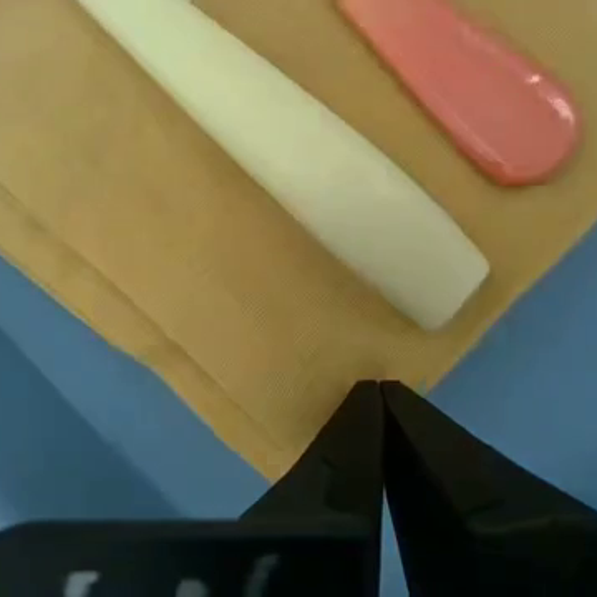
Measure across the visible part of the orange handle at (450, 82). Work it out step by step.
True size: about 1.9 cm
Opposite edges: (424, 109), (497, 36)
Apparent size = sqrt((497 - 424)^2 + (109 - 36)^2) = 103 px
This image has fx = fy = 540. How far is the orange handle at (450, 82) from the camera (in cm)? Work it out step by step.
Depth = focal length * true size / apparent size = 540 * 1.9 / 103 = 10.0 cm
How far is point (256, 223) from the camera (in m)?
0.107
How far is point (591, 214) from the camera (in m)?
0.106
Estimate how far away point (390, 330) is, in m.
0.111
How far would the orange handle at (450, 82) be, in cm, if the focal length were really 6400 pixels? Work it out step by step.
Depth = focal length * true size / apparent size = 6400 * 1.9 / 103 = 118.1 cm
